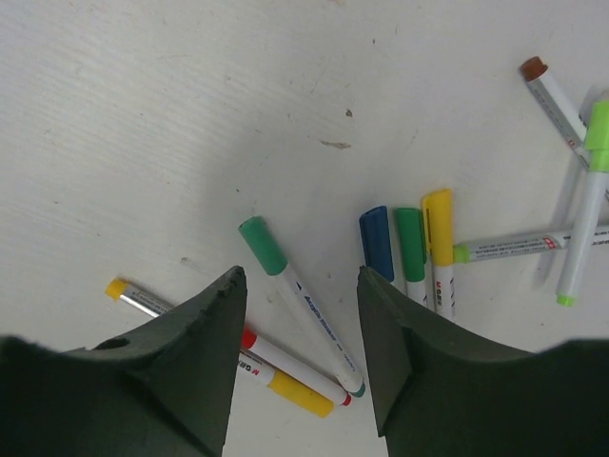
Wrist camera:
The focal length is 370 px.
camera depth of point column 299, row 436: 0.229 m
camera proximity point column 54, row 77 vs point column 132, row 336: point column 132, row 336
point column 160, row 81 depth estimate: 0.171 m
